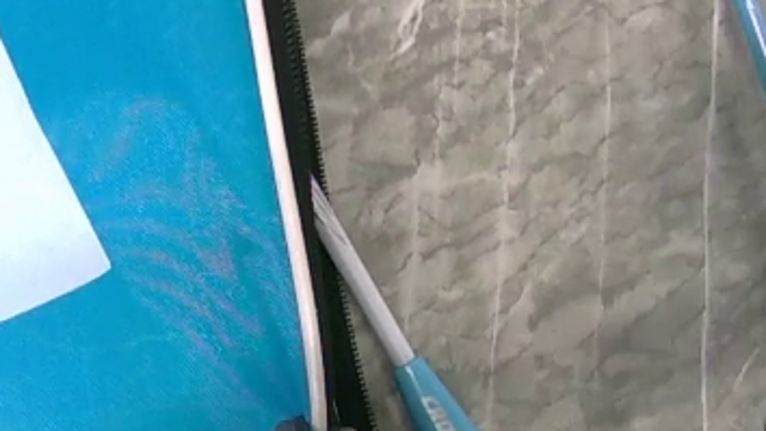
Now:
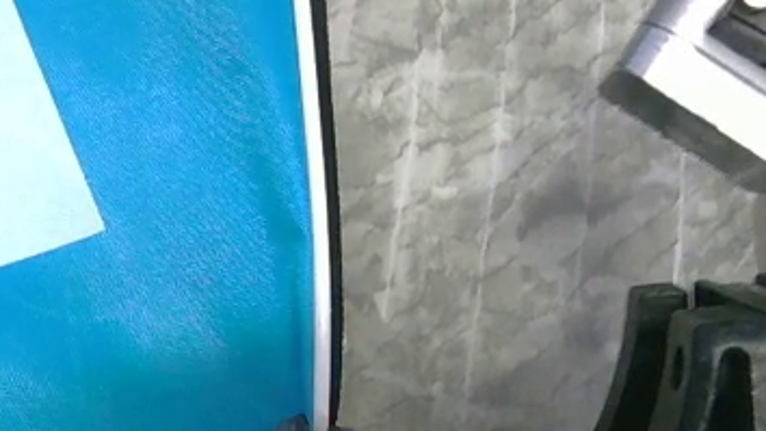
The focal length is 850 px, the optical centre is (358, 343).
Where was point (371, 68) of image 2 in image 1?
[370, 189]
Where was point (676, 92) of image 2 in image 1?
moved
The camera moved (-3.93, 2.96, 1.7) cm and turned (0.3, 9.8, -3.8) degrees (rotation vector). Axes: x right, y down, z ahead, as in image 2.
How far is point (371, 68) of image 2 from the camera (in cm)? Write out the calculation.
Match in image 1: (370, 189)
Lens distortion: small
With the camera's turn undone = (370, 189) rotated by (-0.3, -9.8, 3.8) degrees = (234, 188)
Disparity in x = 234 - 371 = -137 px
Pixels from centre = 234 - 358 = -124 px
Depth = (focal length * move right - pixels from centre * move ahead) / disparity = (850 * (-3.93) - (-124) * 1.7) / (-137) = (-3340.5 - (-210.8)) / (-137) = -3129.7 / (-137) = 22.8 cm
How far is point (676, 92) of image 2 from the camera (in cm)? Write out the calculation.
Match in image 1: it moved, so can't triangulate
Estimated depth ≈ 14.0 cm
